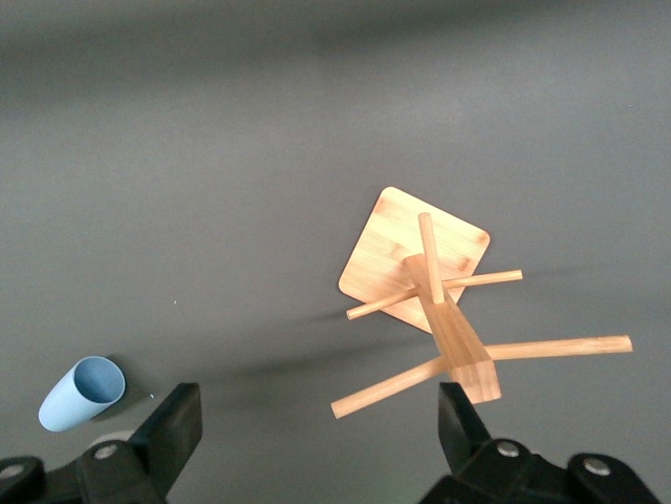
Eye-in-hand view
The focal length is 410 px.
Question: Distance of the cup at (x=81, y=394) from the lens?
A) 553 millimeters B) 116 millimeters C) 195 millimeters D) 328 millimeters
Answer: A

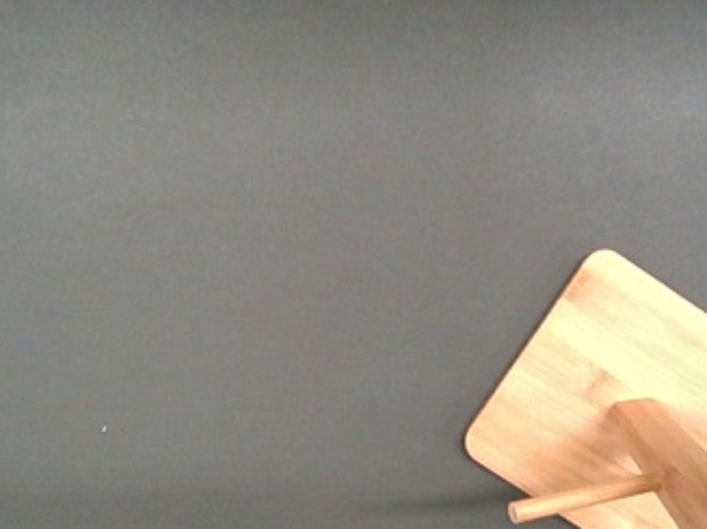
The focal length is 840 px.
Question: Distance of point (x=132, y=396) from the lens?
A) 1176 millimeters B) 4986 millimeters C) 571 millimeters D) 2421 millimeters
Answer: C

